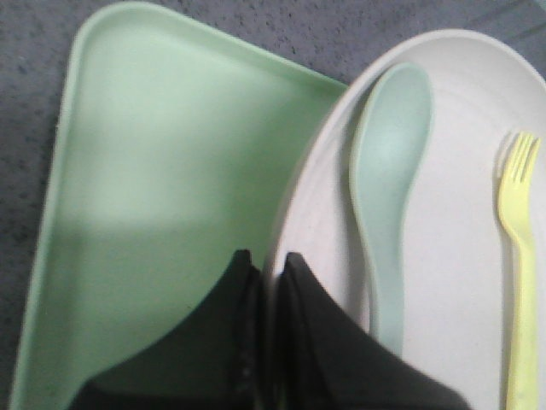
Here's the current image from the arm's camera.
(1) What is the Euclidean distance between the fork near (523,256) and point (81,341)? Tell me briefly.
Solution: Approximately 0.22m.
(2) Camera-to-point (169,224) range? Tell me briefly.
Solution: Its depth is about 0.18m.
(3) Under 0.1m from the camera, point (81,341)? Return a boolean.
Solution: false
(4) Guess how far the fork near (523,256) is from the lens. Tell me briefly.
Solution: It's 0.23m away.
